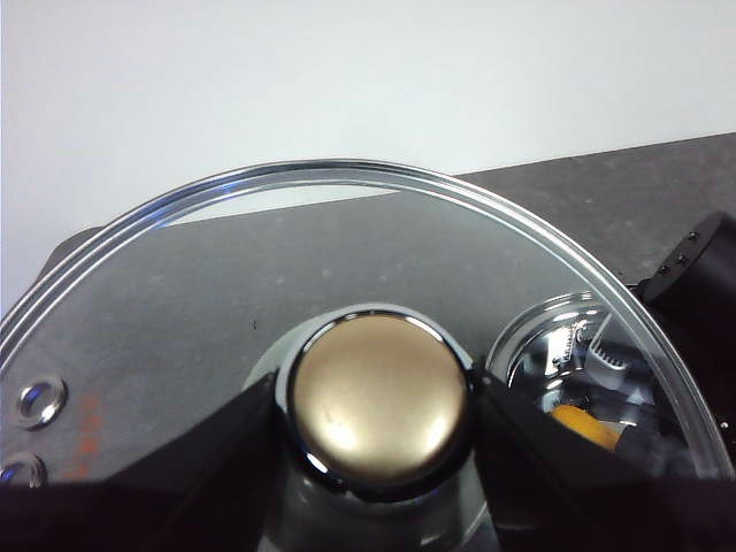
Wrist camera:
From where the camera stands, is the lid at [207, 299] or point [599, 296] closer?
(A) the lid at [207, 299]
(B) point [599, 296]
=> (B) point [599, 296]
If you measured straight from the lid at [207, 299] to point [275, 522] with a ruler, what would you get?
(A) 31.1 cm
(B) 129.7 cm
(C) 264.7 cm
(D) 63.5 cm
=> (D) 63.5 cm
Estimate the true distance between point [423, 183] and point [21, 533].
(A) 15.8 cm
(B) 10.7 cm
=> (A) 15.8 cm
